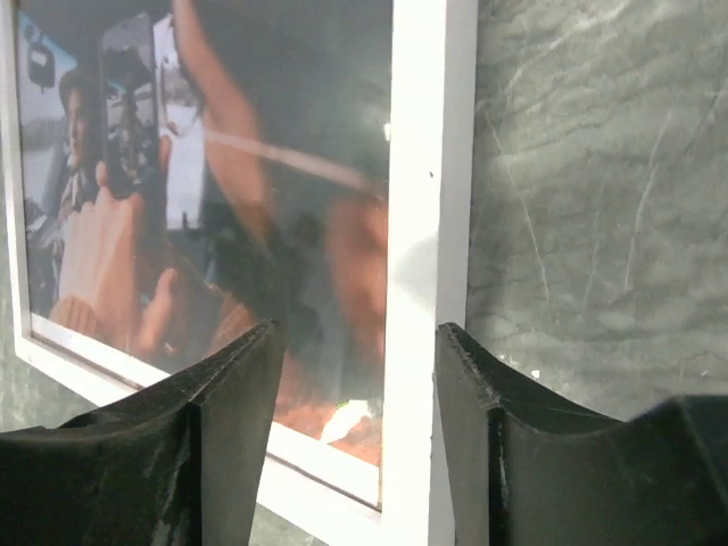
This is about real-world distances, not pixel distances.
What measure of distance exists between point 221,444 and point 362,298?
10.5 centimetres

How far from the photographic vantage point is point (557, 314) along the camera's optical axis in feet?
0.500

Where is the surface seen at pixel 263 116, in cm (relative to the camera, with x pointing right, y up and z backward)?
(-4.6, 7.2, -22.6)

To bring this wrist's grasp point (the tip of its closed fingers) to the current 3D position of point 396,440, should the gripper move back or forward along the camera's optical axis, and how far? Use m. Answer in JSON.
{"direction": "forward", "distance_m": 0.025}

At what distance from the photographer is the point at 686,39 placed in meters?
0.125

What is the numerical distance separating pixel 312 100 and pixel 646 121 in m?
0.128

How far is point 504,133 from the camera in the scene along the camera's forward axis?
159 mm

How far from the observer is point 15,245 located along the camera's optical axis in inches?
17.15

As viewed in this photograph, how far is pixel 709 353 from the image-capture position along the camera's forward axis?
12.7cm

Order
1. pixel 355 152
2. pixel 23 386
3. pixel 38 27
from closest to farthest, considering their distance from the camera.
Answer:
pixel 355 152
pixel 38 27
pixel 23 386

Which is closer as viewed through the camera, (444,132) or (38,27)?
(444,132)

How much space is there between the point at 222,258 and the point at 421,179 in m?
0.131

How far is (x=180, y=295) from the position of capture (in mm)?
278

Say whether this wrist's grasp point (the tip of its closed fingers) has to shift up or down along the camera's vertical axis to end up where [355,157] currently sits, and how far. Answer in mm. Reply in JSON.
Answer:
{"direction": "up", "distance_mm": 62}

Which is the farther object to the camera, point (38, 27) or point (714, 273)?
point (38, 27)

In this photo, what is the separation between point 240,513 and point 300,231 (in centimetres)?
12.5

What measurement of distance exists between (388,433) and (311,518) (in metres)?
0.065

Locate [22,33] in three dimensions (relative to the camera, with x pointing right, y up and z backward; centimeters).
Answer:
(-28.2, 19.8, -41.1)

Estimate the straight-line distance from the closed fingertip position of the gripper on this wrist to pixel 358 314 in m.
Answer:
0.045

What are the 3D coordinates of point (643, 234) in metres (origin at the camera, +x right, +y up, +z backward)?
(0.078, 0.011, -0.135)

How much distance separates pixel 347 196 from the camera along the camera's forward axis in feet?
0.635

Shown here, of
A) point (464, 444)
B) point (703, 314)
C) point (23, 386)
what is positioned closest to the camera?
point (464, 444)

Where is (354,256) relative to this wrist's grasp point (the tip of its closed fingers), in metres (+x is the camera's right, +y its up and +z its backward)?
(-0.002, 0.024, -0.043)

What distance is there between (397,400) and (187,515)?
10.2 cm

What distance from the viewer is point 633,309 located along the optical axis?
0.138 meters

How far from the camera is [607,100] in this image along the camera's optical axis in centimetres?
13.8

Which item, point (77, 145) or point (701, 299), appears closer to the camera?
point (701, 299)
